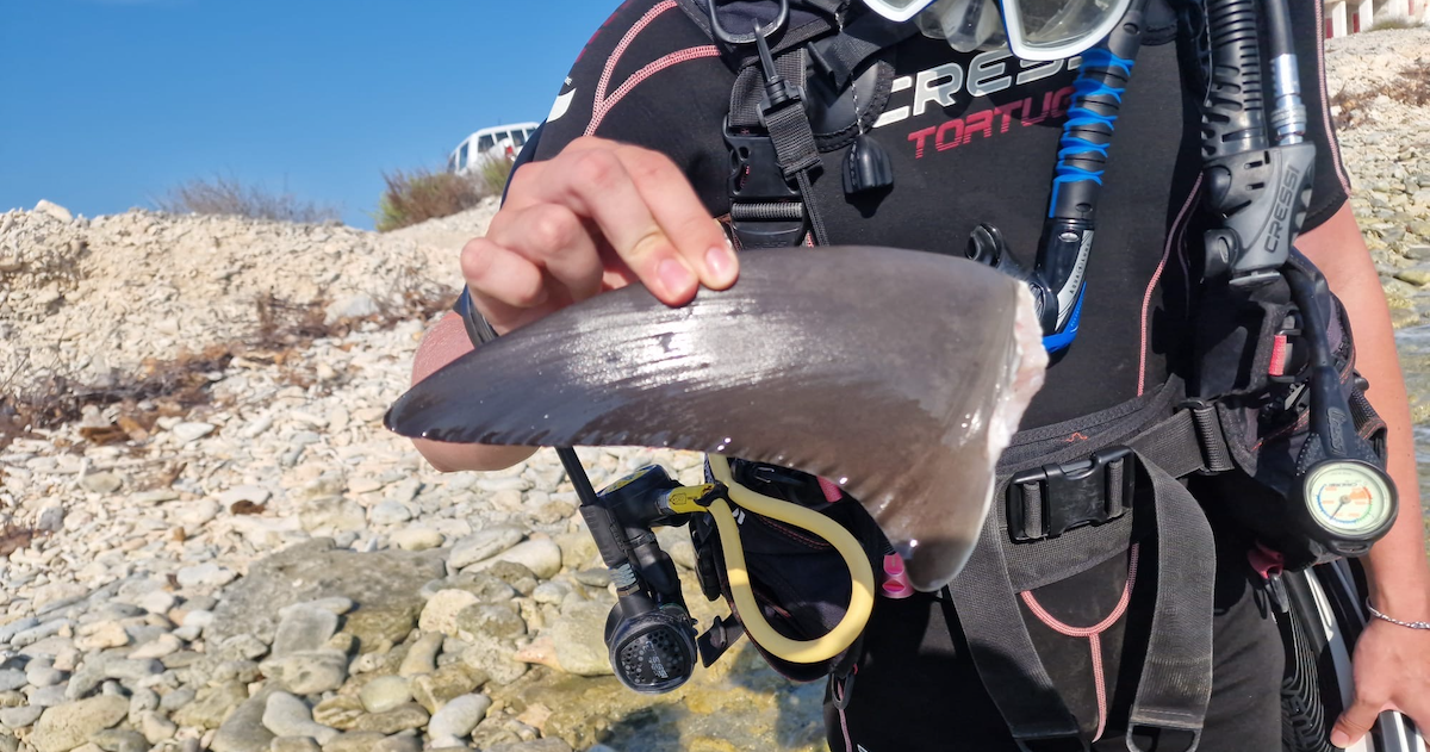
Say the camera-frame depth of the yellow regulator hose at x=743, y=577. Its depth is about 28.1 inches.
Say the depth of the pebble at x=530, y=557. Its depth is about 71.0 inches.
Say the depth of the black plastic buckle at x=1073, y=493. Its depth is about 25.8 inches.
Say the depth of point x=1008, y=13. Its depth is about 24.6 inches.
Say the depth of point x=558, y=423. Its depth is about 19.4 inches.
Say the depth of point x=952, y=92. Its depth is about 26.0 inches.
